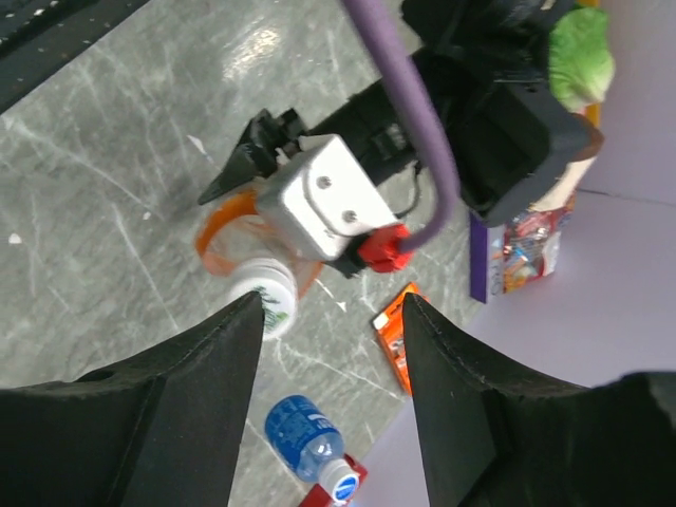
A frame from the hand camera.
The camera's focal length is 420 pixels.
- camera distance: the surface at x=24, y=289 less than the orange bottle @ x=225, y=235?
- Nope.
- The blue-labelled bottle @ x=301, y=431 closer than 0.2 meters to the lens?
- Nope.
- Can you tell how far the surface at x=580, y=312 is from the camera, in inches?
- 29.1 inches.
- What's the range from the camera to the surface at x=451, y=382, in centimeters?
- 8.0 centimeters.
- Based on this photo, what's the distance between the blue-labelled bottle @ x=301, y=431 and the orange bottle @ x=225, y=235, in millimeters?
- 287 millimeters.
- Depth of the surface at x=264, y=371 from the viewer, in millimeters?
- 555 millimeters.
